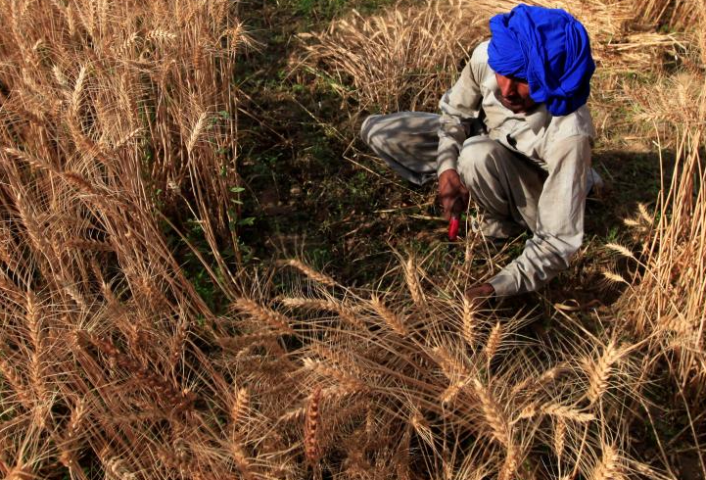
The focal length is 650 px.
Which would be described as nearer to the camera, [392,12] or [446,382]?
[446,382]

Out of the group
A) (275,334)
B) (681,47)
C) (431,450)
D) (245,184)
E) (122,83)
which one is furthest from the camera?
(681,47)

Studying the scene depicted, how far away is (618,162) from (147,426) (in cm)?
223

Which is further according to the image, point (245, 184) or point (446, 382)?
point (245, 184)

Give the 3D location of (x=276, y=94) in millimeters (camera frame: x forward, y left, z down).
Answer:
(3238, 372, -735)

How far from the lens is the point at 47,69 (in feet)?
8.04

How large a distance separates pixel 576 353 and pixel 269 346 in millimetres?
975

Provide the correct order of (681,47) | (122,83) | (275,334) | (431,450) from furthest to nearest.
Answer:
(681,47) > (122,83) > (431,450) > (275,334)

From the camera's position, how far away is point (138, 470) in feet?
4.88

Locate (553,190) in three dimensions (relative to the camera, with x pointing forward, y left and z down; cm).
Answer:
(204, -65, -16)

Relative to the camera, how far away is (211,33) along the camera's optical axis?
8.82 ft

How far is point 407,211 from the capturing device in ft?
8.57

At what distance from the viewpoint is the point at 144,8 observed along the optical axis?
2.64 metres

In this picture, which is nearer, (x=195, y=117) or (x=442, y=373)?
(x=442, y=373)

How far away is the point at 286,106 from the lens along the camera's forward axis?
317 cm

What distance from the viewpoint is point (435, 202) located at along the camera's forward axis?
2.62 meters

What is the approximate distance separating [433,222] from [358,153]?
540 millimetres

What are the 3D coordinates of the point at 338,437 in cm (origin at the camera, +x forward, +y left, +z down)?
(155, 3, 44)

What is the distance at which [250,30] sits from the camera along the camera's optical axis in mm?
3699

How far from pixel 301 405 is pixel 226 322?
40 cm

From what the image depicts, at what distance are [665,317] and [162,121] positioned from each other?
1723 millimetres

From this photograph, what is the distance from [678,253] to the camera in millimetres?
1866

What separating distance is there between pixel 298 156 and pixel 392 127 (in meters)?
0.45
